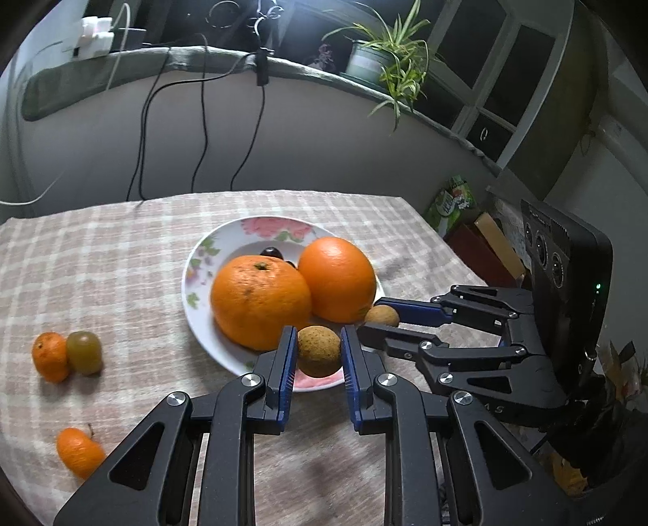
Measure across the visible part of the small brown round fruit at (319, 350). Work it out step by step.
Actual size ≈ 2.8 cm
Edge pixels: (319, 325), (319, 378)
Size in the image = 378 − 325 = 53 px
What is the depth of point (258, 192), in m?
0.35
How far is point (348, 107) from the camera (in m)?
0.43
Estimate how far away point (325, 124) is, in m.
0.44
